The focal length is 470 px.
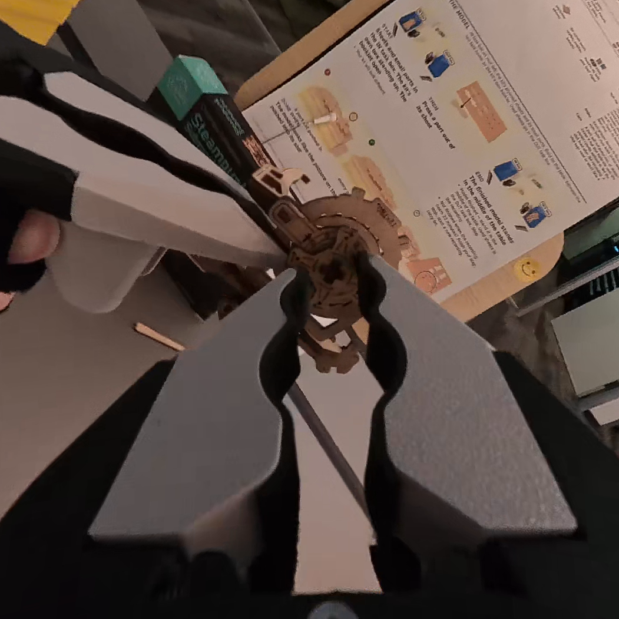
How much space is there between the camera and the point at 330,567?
49.6 centimetres

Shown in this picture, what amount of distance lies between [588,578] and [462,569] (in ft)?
0.051

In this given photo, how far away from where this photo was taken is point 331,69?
0.486m

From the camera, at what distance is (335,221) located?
150 mm

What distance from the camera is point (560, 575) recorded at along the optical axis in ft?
0.189

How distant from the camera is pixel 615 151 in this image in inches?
17.20

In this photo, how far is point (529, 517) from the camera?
0.064 metres

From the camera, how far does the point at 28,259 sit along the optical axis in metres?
0.149

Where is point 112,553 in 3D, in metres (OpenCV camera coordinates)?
(-0.025, 0.032, 0.064)

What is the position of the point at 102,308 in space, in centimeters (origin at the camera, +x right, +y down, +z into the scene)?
(-7.0, -0.1, 16.8)

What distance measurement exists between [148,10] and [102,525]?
2603 millimetres

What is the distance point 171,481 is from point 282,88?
498 millimetres

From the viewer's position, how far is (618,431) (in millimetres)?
4264

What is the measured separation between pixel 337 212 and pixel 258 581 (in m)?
0.346

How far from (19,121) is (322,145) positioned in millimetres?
393

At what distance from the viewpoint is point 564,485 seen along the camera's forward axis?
68 mm

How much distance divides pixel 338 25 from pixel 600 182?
1.002 ft

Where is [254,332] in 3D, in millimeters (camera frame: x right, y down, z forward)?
(-11, 5, 102)
